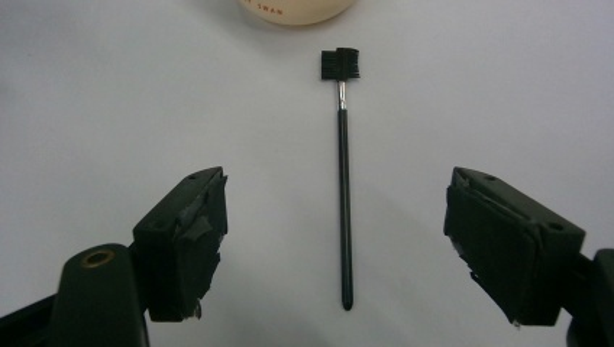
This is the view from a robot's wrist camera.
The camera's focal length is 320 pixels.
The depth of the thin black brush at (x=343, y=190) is 0.181 m.
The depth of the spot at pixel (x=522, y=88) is 0.201 m.
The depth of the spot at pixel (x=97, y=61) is 0.227 m.
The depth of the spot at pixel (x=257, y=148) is 0.196 m.
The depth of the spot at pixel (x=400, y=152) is 0.190 m.
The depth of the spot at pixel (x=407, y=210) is 0.178 m.
